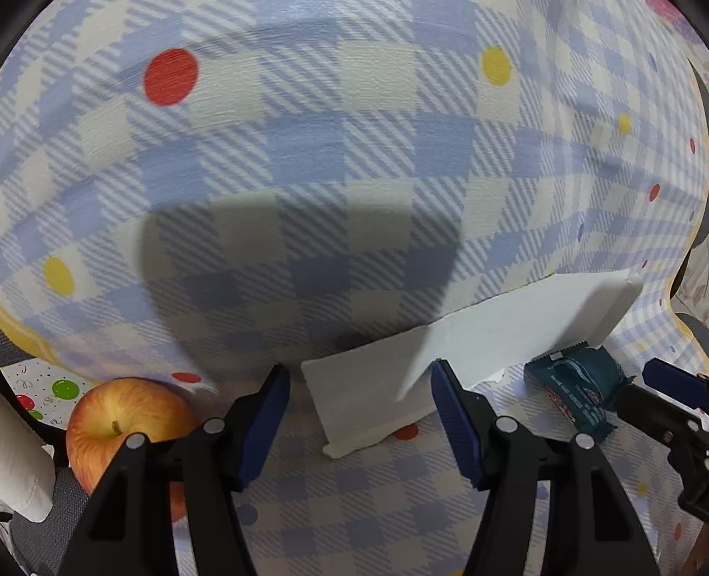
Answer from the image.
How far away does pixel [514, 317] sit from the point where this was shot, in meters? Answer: 0.126
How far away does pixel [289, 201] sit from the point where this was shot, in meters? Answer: 0.066
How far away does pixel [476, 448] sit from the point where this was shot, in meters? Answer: 0.067
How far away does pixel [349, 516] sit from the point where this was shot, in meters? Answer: 0.107
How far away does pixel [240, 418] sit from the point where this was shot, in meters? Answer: 0.078
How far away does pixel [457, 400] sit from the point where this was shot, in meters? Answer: 0.089
